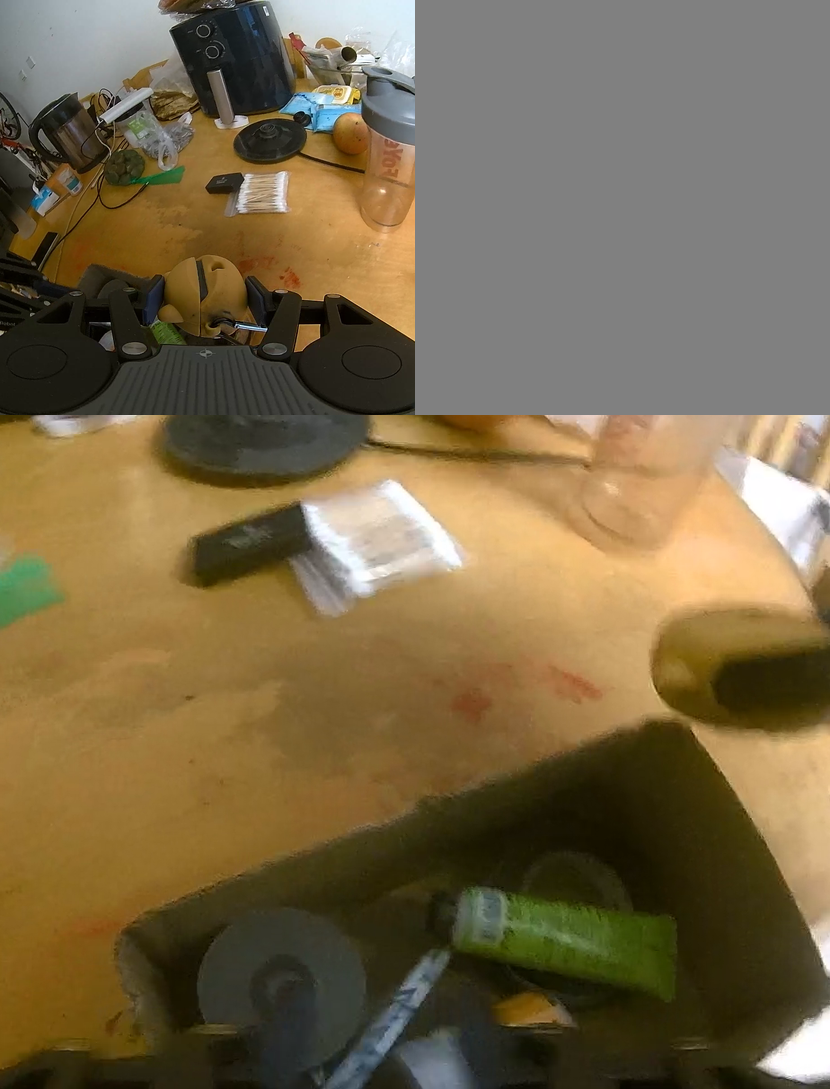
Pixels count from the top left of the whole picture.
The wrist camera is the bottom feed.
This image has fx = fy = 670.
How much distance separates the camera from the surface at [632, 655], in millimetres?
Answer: 360
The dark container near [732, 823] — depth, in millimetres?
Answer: 225
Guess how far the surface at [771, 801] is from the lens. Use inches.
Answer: 12.8
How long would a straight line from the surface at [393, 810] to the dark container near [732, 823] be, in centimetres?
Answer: 13.7
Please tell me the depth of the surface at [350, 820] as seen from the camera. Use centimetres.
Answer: 27.6
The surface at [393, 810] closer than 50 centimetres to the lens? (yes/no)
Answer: Yes
